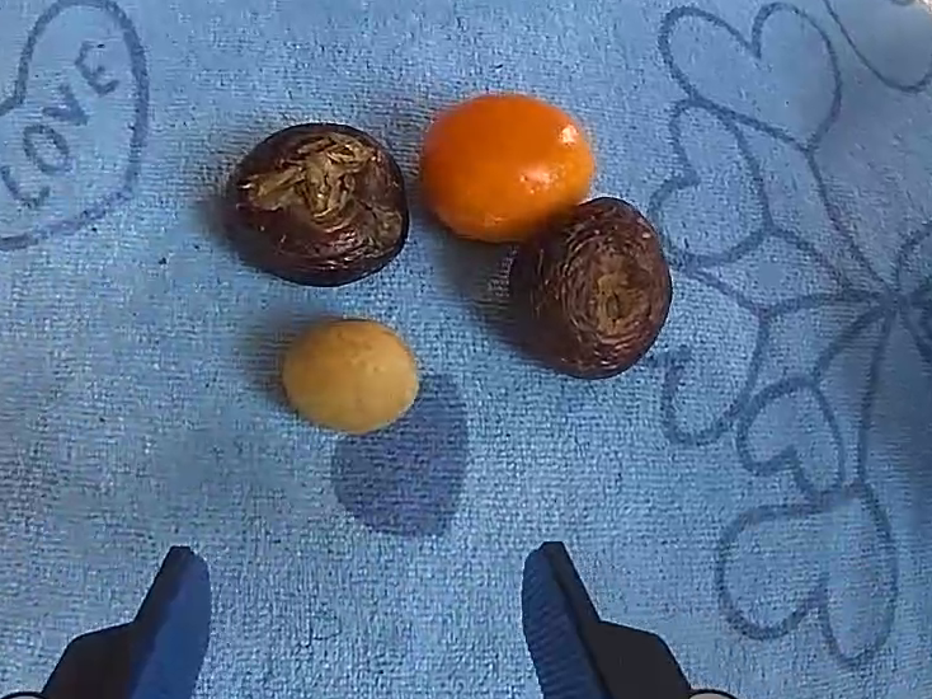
Input: If a scanner moves across this frame right to left, which of the mandarin at pixel <508, 164> or the small yellowish round fruit at pixel <349, 374> gets scanned earlier? Return JSON.
Output: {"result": "the mandarin"}
Input: Keeping the dark brown wrinkled fruit at pixel <320, 202> visible while masking the mandarin at pixel <508, 164>, from which side of the image should a card slide in: left or right? Return JSON.
Output: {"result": "right"}
